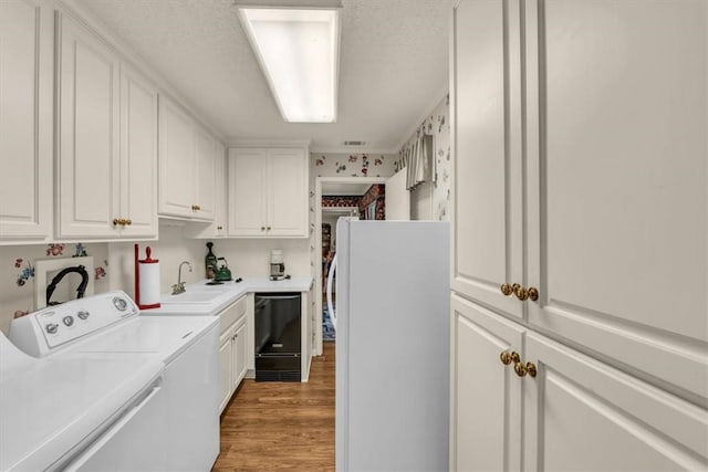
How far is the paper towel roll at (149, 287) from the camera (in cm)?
208.2
